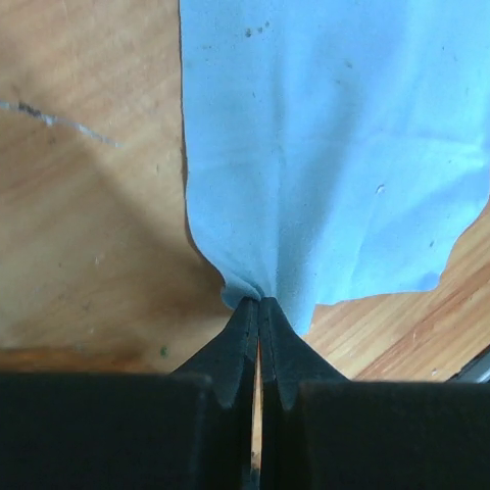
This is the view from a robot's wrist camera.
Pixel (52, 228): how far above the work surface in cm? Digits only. 0.0
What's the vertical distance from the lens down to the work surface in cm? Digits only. 10.8
